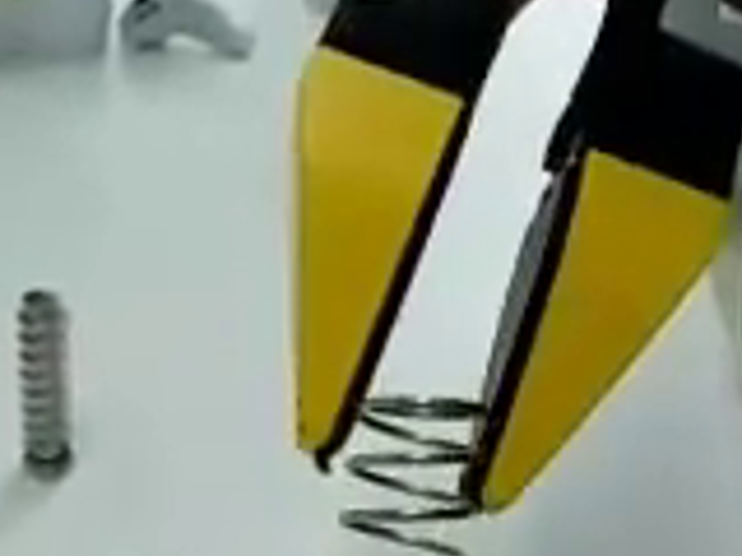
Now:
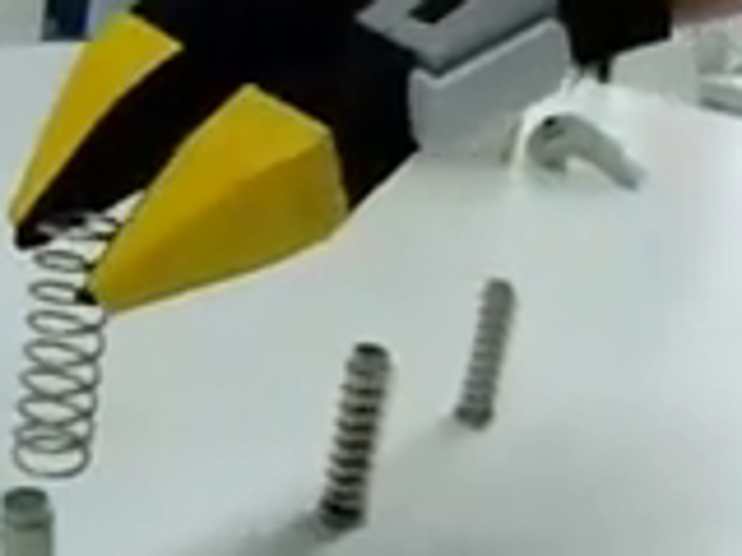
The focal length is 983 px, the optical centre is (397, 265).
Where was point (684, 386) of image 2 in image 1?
hidden
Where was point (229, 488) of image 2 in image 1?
out of view
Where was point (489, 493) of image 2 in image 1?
out of view
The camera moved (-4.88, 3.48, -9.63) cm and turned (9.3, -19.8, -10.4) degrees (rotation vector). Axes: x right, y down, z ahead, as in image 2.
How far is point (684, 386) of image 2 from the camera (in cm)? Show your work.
Same point in image 1: hidden, so can't triangulate
Depth: about 46.0 cm
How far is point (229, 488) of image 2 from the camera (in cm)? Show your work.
Same point in image 1: out of view, so can't triangulate
Depth: about 31.2 cm
